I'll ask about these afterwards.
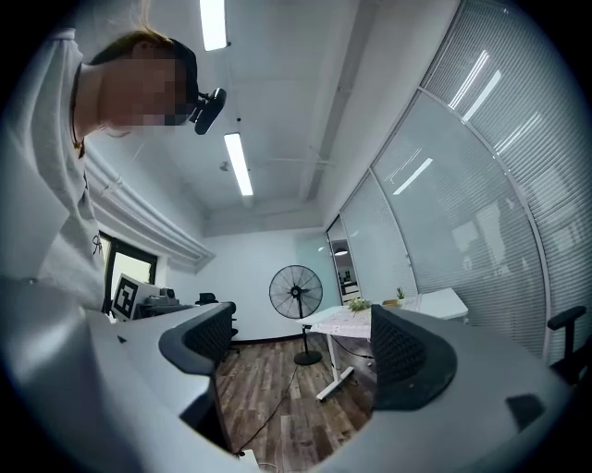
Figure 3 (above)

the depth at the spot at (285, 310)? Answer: 7.1 feet
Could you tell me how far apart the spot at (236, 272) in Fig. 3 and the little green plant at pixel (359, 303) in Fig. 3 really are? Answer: 8.5 feet
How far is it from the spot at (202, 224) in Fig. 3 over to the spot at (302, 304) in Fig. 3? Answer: 10.0 feet
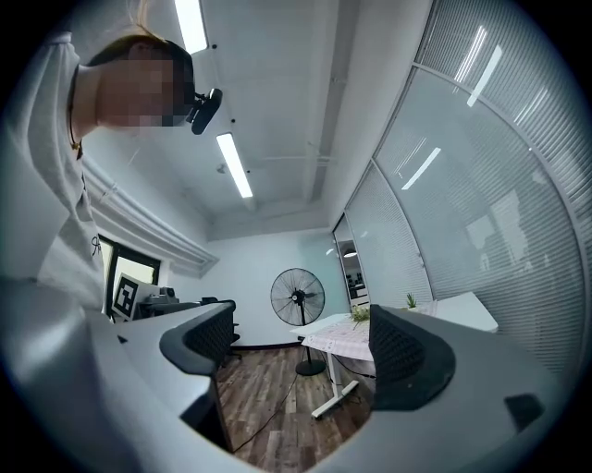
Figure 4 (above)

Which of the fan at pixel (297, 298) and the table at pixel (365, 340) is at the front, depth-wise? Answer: the table
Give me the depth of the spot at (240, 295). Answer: 8.8 feet
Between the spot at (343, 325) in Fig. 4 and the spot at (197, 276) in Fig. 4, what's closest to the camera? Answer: the spot at (343, 325) in Fig. 4
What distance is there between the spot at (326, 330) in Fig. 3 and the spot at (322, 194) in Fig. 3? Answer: 10.1 feet
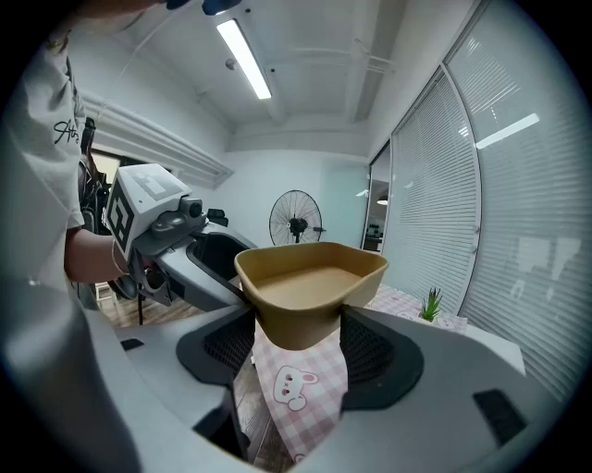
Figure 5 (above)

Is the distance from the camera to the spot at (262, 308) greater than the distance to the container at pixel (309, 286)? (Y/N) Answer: N
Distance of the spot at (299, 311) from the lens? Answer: 0.2 feet
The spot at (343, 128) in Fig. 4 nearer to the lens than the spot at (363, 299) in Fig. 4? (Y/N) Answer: Y
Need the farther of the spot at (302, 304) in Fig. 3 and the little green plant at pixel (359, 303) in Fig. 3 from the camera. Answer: the spot at (302, 304) in Fig. 3
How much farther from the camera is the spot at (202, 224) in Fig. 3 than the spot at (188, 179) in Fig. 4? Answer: 2.9 feet
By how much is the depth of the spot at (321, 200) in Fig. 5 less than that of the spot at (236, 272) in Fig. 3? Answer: 1.5 feet
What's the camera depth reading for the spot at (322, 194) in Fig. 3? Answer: 11.1 feet
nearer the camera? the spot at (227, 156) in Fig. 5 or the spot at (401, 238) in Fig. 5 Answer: the spot at (401, 238) in Fig. 5
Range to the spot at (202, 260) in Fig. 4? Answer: 9.6 feet
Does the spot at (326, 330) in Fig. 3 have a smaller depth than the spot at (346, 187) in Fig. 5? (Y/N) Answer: Y
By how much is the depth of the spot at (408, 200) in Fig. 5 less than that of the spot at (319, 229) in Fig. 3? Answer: 7.9 feet
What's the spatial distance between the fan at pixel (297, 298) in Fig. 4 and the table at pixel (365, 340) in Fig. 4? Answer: 4.4 feet
